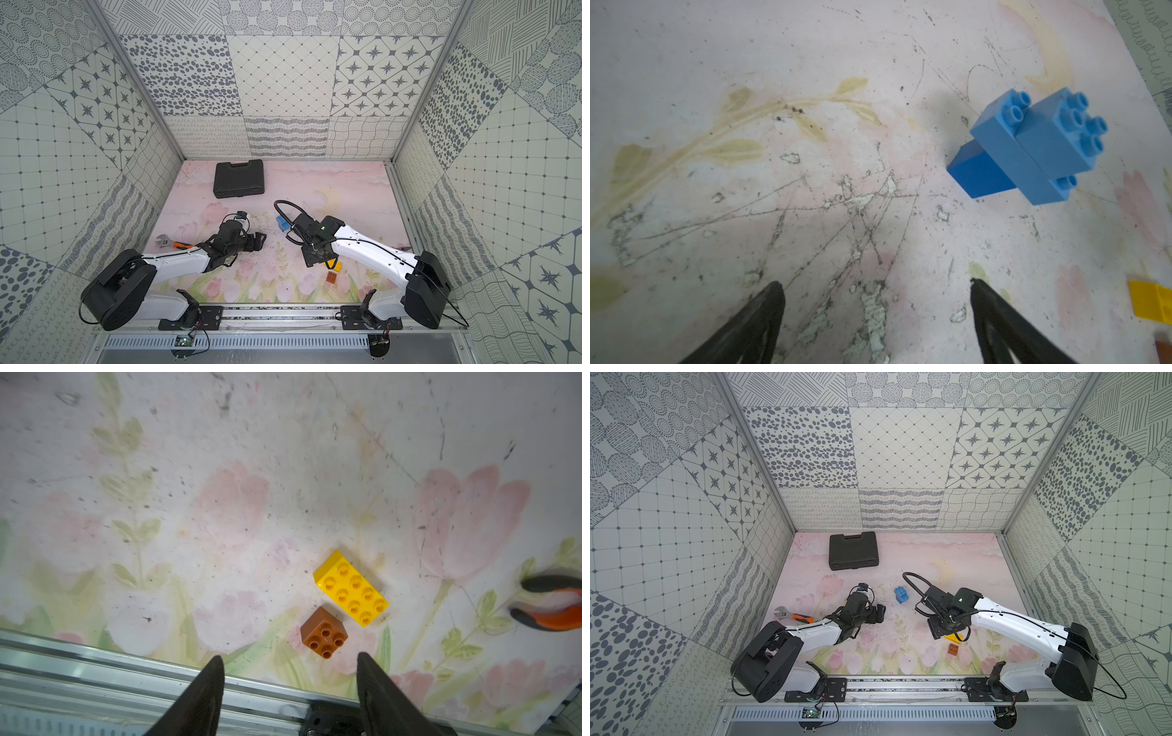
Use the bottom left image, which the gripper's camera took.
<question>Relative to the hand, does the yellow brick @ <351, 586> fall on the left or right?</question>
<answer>right</answer>
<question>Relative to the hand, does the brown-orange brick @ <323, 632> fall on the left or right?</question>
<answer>right</answer>
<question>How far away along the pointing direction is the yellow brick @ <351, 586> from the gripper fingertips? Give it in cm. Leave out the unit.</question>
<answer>8.0</answer>
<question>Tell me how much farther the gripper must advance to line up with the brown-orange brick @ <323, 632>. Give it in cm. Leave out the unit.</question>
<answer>7.6</answer>
